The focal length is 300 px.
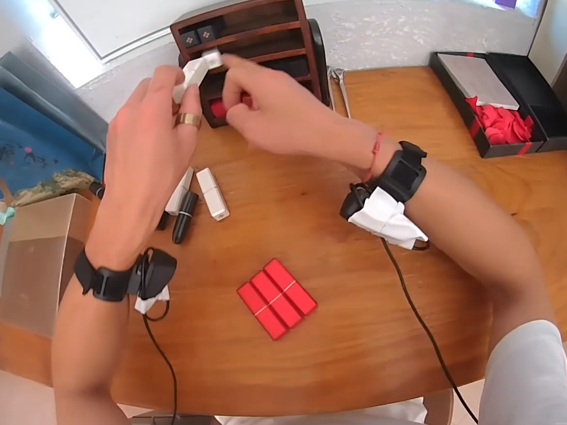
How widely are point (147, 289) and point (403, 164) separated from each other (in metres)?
0.27

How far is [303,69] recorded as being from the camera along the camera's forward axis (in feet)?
1.17

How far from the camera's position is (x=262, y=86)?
0.833ft

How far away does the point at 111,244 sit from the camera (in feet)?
0.74

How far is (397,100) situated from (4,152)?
613 mm

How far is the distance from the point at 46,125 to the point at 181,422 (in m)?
0.83

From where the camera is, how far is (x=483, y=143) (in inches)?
13.81

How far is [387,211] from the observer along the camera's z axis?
10.31 inches

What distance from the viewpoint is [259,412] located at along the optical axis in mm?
295

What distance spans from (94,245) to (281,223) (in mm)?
226

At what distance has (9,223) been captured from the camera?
0.45 metres

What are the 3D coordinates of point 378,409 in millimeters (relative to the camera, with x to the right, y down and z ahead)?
(153, 291, 357)

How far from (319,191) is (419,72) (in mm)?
303

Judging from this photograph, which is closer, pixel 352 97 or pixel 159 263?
pixel 159 263

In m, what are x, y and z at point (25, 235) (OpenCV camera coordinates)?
(-0.503, 0.034, 0.415)

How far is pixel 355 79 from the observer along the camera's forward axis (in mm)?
455

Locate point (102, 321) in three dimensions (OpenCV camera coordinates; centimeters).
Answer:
(-17.1, 10.2, 22.9)

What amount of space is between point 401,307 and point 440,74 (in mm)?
407

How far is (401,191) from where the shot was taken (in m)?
0.26
